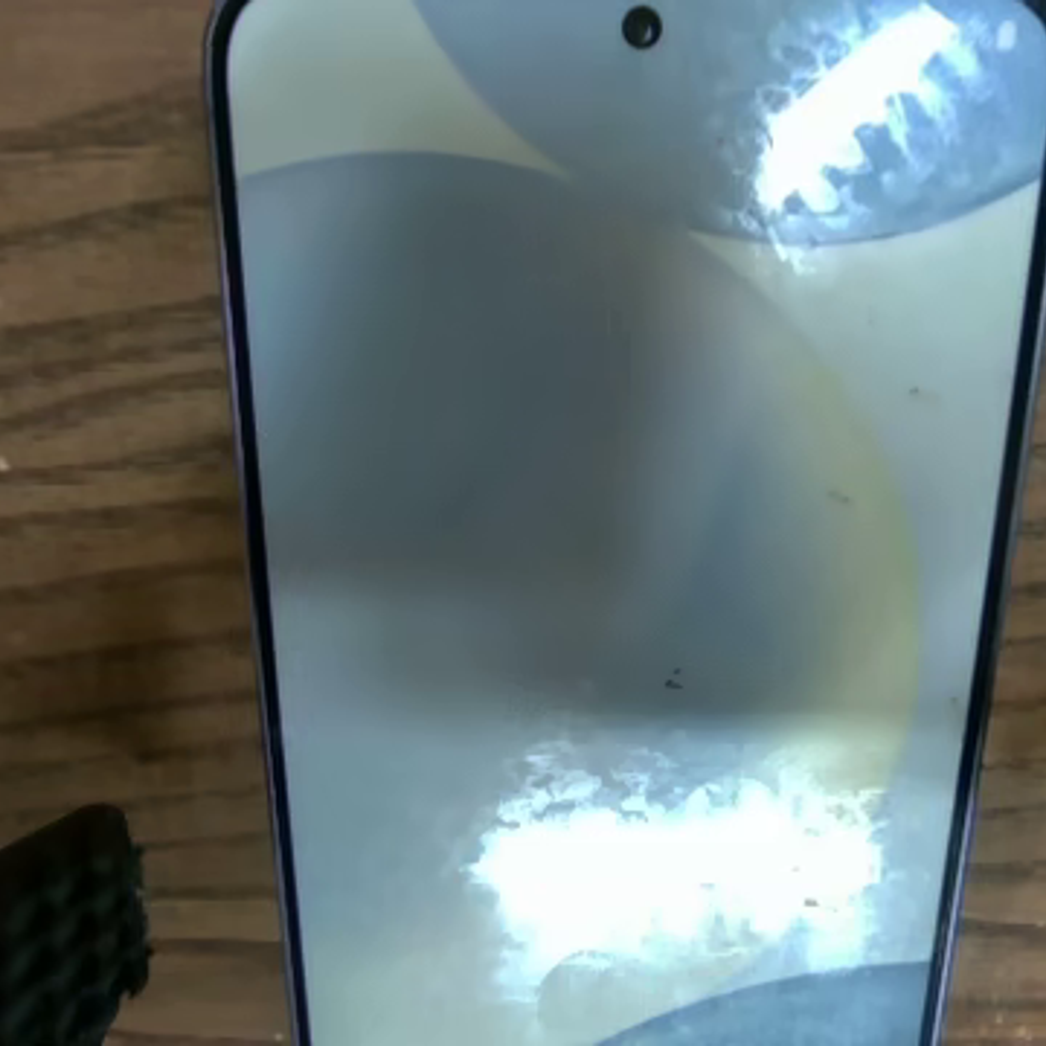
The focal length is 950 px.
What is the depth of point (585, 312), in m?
0.086
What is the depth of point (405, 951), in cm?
10.6
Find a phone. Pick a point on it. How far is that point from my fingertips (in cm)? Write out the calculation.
Where the fingertips would meet: pixel (585, 859), depth: about 9.5 cm
Phone: pixel (640, 242), depth: about 8.4 cm
Ahead = object depth - fingertip depth = 8.4 - 9.5 = -1.1 cm
Right of the fingertips: about 0.5 cm
Down from the fingertips: about -5.9 cm
Straight-line distance = sqrt(ahead^2 + right^2 + down^2) = sqrt((-1.1)^2 + 0.5^2 + (-5.9)^2) = 6.0 cm
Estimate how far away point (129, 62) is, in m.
0.088
